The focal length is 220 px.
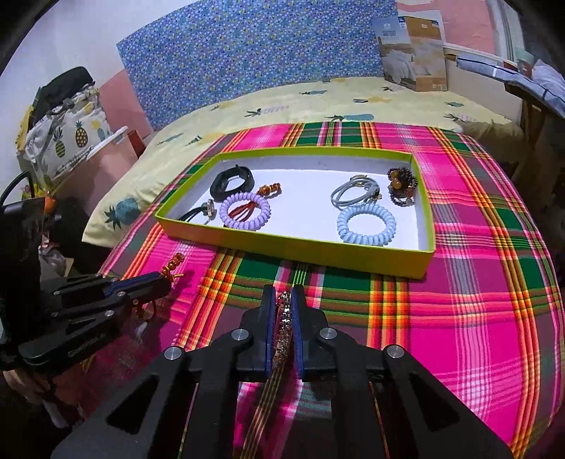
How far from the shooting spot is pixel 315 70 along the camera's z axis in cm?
111.3

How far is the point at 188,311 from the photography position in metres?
0.17

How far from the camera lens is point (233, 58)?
3.293ft

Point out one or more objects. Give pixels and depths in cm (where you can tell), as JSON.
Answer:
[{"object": "gold chain", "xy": [284, 325]}, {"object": "yellow-green tray", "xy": [318, 252], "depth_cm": 15.7}]

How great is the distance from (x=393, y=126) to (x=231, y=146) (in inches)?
12.79

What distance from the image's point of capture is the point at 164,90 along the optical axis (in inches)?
41.65

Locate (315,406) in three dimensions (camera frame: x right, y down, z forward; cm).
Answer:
(2.1, 10.3, 10.1)

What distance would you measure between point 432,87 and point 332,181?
4.485ft

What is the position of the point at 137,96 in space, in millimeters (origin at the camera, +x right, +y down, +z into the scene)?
(-994, -978, 1023)

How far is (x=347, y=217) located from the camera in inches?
7.57

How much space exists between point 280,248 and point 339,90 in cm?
118.5

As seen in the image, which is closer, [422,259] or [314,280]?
[422,259]

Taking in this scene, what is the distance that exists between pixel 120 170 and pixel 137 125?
56.1cm

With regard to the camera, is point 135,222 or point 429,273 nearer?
point 429,273

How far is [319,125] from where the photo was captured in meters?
0.39

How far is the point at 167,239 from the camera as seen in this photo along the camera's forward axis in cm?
24.2

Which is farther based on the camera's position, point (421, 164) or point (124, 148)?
point (124, 148)

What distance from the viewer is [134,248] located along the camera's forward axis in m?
0.25
